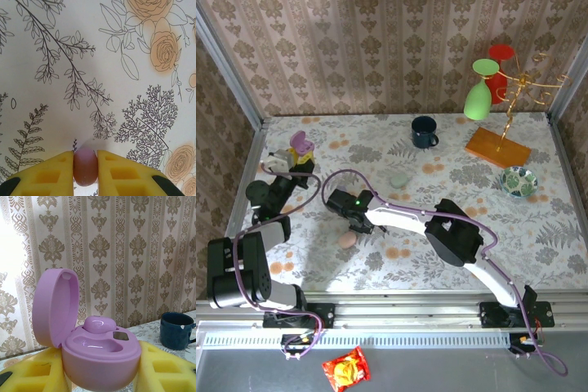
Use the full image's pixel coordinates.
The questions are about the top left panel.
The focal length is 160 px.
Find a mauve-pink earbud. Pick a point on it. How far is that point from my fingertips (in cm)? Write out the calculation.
Where the fingertips would meet: at (85, 158), depth: about 9.3 cm
Mauve-pink earbud: at (85, 167), depth: about 8.6 cm
Ahead = object depth - fingertip depth = 8.6 - 9.3 = -0.7 cm
Right of the fingertips: about 0.0 cm
Down from the fingertips: about 0.2 cm
Straight-line distance = sqrt(ahead^2 + right^2 + down^2) = sqrt((-0.7)^2 + 0.0^2 + 0.2^2) = 0.7 cm
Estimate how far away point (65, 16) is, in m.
0.077
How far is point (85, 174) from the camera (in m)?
0.086
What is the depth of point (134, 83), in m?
0.103
